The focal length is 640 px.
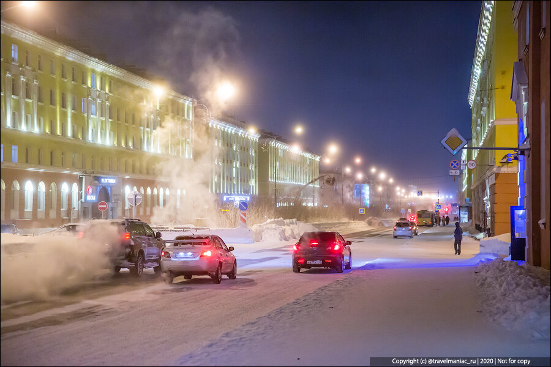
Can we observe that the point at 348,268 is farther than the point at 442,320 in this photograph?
Yes

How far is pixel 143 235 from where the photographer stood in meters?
21.1

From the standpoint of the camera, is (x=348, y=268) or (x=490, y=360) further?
(x=348, y=268)

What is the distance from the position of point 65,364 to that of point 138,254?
12.7 metres

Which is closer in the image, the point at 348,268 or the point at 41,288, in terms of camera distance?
the point at 41,288

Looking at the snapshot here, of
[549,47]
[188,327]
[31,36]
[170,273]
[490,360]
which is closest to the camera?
[490,360]

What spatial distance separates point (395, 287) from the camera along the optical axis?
1636cm

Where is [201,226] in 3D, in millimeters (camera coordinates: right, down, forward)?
(-6836, 3943, 59281)

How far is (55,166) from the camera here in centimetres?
5978

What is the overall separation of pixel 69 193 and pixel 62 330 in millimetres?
54647

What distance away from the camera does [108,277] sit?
66.0 feet

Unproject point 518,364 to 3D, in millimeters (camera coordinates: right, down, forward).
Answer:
(3028, 2264, 7980)

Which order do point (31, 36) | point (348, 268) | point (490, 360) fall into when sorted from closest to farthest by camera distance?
point (490, 360) → point (348, 268) → point (31, 36)

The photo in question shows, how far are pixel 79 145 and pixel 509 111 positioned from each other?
41.2m

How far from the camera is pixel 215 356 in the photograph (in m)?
8.27

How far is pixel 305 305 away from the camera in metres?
13.1

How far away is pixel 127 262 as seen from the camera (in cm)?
1986

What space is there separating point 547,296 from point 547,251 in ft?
21.7

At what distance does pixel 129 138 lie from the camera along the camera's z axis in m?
74.5

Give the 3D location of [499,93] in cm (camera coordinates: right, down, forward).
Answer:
(1543, -621, 4400)

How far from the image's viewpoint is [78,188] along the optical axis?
64.1 meters

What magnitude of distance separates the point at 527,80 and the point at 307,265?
943cm

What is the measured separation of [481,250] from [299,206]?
145 ft
